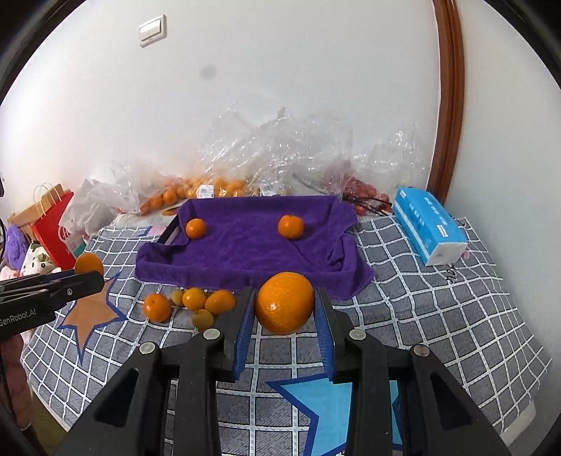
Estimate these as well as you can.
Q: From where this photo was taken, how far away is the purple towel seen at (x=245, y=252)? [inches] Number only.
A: 14
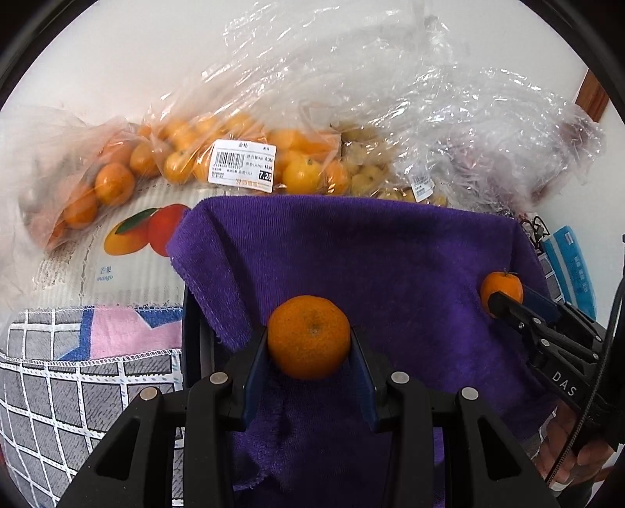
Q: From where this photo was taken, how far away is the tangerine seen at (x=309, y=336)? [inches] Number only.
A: 4
